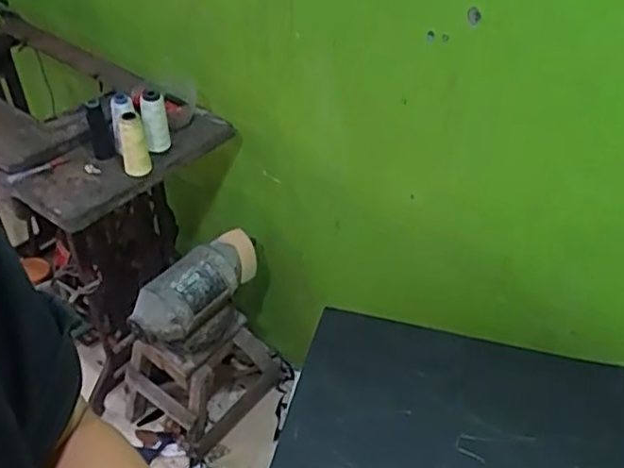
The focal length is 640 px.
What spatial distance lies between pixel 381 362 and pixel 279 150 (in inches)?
24.22

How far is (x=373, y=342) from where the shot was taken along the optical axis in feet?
2.870

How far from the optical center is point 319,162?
129.3 cm

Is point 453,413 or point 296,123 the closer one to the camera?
point 453,413

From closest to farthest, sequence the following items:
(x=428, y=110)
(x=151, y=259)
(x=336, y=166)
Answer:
1. (x=428, y=110)
2. (x=336, y=166)
3. (x=151, y=259)

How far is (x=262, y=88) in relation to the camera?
128.0 centimetres

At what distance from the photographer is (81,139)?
1.202m

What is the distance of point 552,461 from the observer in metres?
0.714

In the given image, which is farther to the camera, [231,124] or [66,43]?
[66,43]

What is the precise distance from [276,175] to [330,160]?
14.1 centimetres

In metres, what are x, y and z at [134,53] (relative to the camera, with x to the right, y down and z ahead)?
(-0.389, -0.397, 1.431)

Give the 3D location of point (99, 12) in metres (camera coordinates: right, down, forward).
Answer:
(-0.469, -0.490, 1.444)

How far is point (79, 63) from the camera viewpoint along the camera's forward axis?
1451 millimetres

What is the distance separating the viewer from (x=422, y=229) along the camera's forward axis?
118.1 centimetres

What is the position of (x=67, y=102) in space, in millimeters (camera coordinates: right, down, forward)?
(-638, -344, 1708)

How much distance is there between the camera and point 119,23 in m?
1.418

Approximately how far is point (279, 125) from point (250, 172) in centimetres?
13.7

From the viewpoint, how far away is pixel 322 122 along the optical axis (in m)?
1.232

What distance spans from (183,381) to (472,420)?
77.8 cm

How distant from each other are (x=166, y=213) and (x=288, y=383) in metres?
0.515

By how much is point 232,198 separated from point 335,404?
78.8cm

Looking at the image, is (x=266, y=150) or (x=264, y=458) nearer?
(x=266, y=150)

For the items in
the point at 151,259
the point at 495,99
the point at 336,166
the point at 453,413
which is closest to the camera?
the point at 453,413
